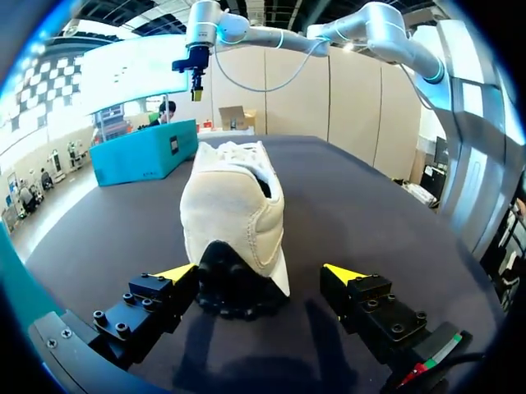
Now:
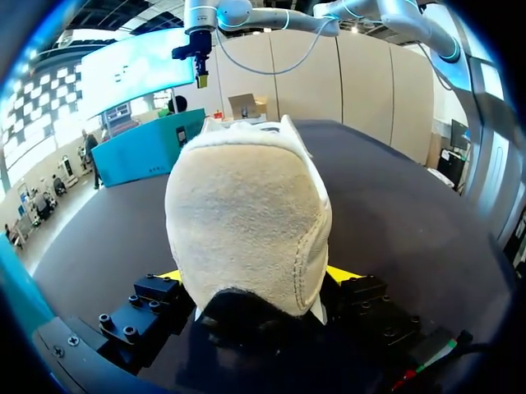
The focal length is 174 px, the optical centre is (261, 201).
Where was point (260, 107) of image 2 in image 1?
[249, 119]
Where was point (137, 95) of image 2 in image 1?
[133, 98]
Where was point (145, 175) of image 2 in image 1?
[138, 178]
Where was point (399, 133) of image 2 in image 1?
[383, 149]
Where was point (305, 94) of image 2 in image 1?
[293, 110]
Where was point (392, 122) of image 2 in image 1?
[377, 139]
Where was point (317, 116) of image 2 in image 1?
[304, 131]
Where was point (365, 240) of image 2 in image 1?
[329, 242]
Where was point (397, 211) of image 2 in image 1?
[362, 220]
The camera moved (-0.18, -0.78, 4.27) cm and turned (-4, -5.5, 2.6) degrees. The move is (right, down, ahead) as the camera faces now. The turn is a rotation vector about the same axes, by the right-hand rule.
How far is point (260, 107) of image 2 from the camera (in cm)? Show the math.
Same point in image 1: (249, 119)
Lens distortion: too large to triangulate
Depth by eye: about 162.6 cm
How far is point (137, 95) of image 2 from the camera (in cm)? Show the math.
Same point in image 1: (133, 98)
Lens distortion: too large to triangulate
Depth by eye: about 95.1 cm
